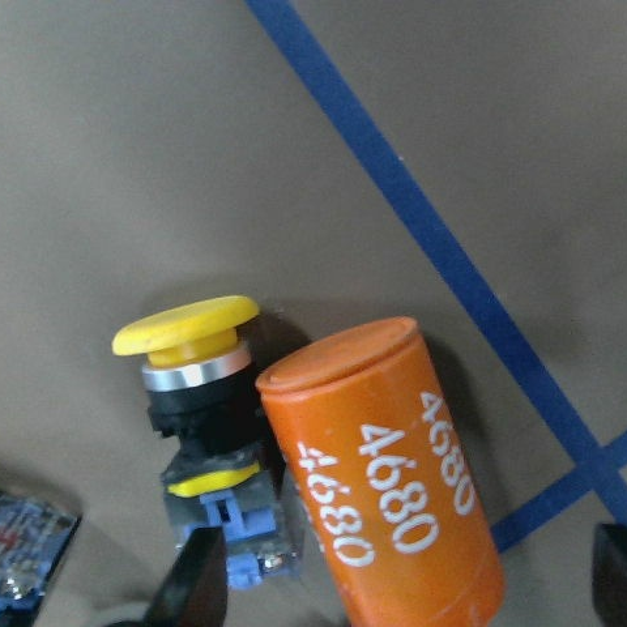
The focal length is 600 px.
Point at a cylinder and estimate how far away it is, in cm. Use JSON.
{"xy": [354, 404], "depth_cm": 14.8}
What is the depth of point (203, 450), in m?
0.17
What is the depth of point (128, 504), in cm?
19.5
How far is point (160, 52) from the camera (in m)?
0.17
